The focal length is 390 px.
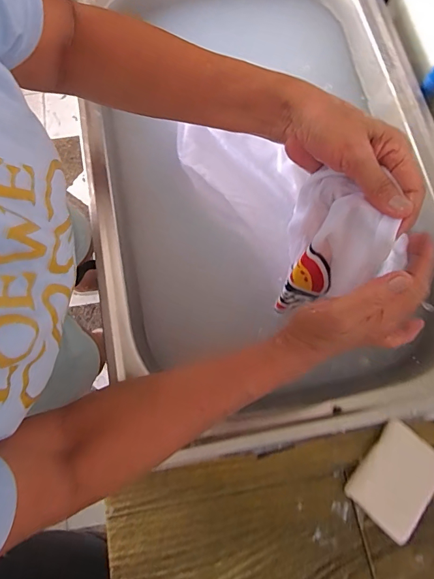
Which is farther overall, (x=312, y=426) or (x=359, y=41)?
(x=359, y=41)

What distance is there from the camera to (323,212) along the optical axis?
340 millimetres

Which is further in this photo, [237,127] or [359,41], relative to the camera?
[359,41]

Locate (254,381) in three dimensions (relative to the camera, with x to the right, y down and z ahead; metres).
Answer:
(0.029, 0.069, 0.326)

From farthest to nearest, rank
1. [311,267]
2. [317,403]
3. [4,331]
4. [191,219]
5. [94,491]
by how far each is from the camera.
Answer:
1. [191,219]
2. [317,403]
3. [311,267]
4. [94,491]
5. [4,331]

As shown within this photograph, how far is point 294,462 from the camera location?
38.8cm

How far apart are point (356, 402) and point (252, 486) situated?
122mm

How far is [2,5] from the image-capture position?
196mm

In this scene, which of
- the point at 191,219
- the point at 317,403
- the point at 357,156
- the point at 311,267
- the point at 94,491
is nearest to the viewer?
the point at 357,156

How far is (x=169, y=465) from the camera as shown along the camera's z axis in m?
0.382

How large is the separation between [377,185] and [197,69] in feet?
0.547

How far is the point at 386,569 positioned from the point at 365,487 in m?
0.065

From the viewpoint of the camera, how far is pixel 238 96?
0.292 m

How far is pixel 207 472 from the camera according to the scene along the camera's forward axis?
38.4 centimetres

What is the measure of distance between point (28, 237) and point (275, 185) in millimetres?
337

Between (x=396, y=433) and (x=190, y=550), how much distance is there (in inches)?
8.24

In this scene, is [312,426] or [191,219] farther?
[191,219]

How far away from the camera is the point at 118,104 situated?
1.073 ft

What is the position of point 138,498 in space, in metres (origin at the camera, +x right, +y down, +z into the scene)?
(-0.073, 0.183, 0.380)

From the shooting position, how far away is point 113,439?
32.1 cm

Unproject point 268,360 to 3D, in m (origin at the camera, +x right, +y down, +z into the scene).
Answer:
(0.040, 0.053, 0.330)

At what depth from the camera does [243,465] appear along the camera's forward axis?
0.387m

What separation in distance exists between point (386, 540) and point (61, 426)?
0.294 meters
